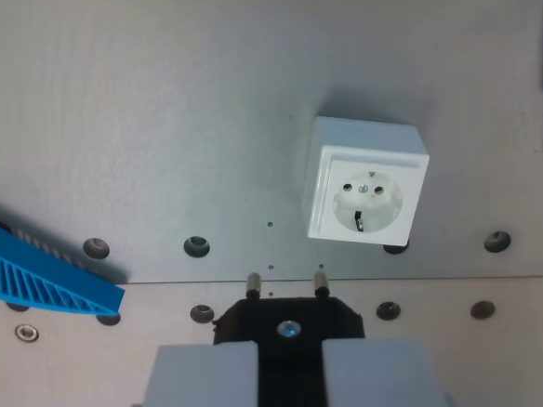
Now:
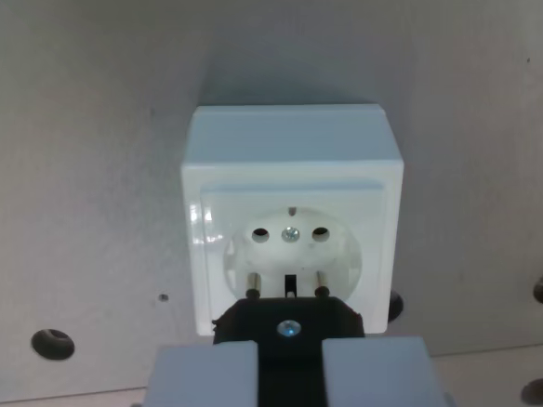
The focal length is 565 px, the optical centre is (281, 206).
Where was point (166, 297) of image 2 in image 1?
[272, 224]
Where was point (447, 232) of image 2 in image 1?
[440, 202]
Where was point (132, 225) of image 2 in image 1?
[264, 178]
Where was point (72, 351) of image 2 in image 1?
[208, 252]
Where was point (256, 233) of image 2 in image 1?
[345, 186]
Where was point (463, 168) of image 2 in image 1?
[454, 166]
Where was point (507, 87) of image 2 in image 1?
[483, 124]
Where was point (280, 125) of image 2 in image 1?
[365, 131]
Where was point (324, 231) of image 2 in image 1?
[381, 189]
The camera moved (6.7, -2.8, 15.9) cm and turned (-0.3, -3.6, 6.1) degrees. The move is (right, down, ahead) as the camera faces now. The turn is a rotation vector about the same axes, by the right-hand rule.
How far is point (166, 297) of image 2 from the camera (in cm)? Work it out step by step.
In image 1: (272, 224)
Lens distortion: small
Without the rotation = (272, 224) rotated by (0.3, 3.6, -6.1) degrees = (309, 220)
Disparity in x = 309 - 166 = 143 px
Pixels from centre = 309 - 281 = 28 px
Depth = (focal length * move right - pixels from centre * move ahead) / disparity = (565 * 6.7 - 28 * 15.9) / 143 = (3785.5 - 445.2) / 143 = 3340.3 / 143 = 23.4 cm
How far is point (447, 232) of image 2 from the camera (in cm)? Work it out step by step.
In image 1: (440, 202)
Lens distortion: small
Without the rotation = (440, 202) rotated by (0.3, 3.6, -6.1) degrees = (477, 180)
Disparity in y = 180 - 232 = -52 px
Pixels from centre = 180 - 206 = -26 px
Depth = (focal length * move down - pixels from centre * move ahead) / disparity = (565 * (-2.8) - (-26) * 15.9) / (-52) = (-1582 - (-413.4)) / (-52) = -1168.6 / (-52) = 22.5 cm
